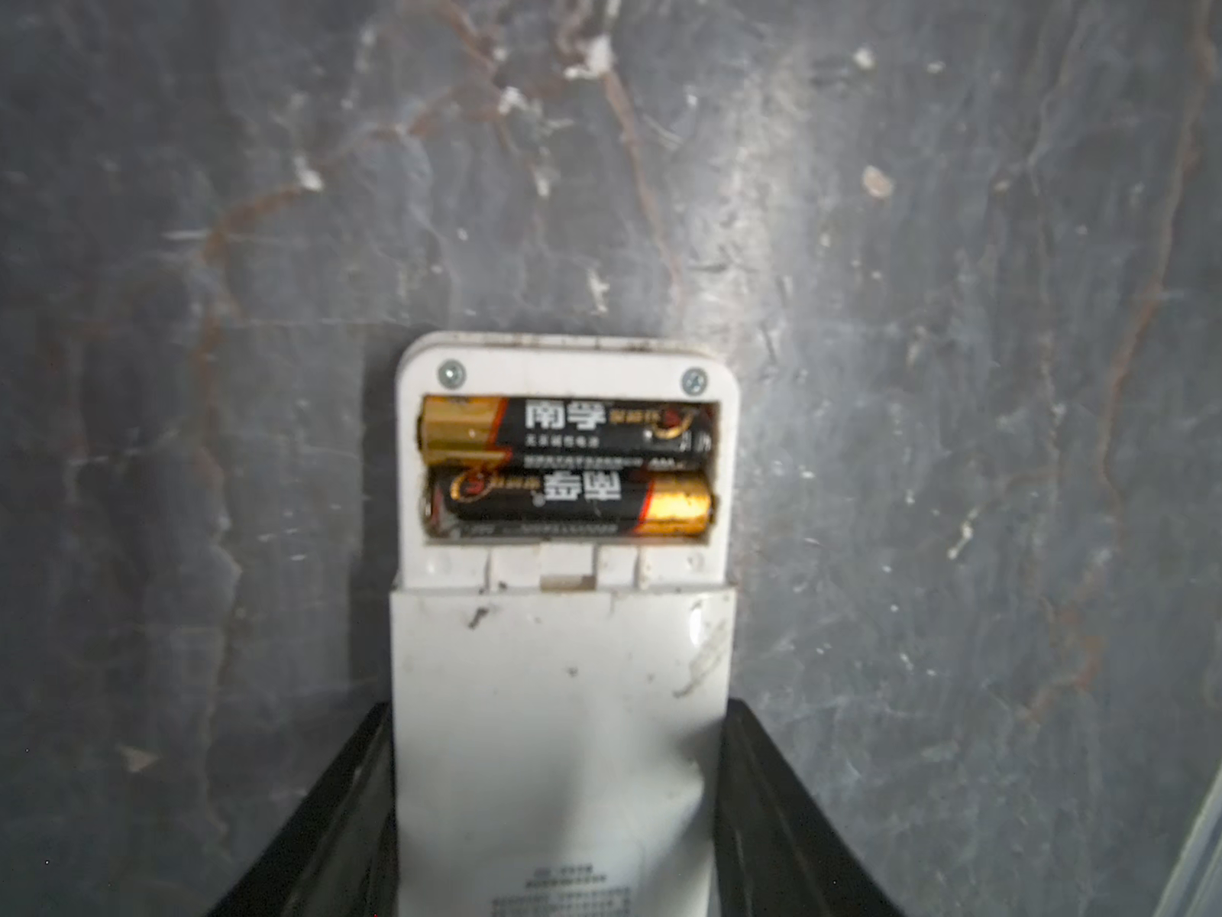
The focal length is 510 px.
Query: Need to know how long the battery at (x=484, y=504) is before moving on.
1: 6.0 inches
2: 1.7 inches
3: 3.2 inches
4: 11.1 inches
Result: 2
